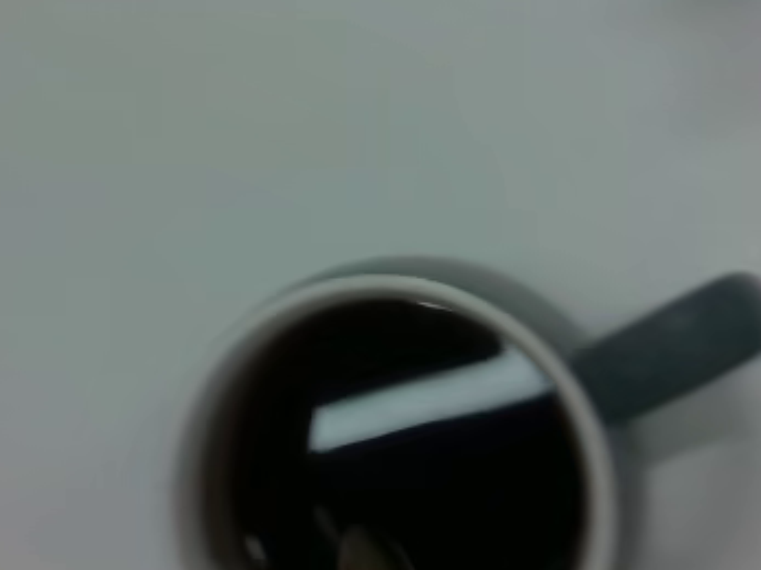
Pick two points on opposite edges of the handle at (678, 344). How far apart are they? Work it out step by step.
Actual size ≈ 1.5 cm
Opposite edges: (660, 310), (701, 385)
Apparent size = √((701 - 660)² + (385 - 310)²) = 85 px
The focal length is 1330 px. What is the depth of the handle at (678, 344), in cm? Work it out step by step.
Depth = focal length · actual size / apparent size = 1330 · 1.5 / 85 = 23.5 cm
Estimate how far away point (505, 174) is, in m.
0.318
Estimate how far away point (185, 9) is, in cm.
34.6
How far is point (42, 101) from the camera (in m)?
0.354
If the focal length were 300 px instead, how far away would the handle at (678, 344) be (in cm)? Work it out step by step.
Depth = focal length · actual size / apparent size = 300 · 1.5 / 85 = 5.3 cm
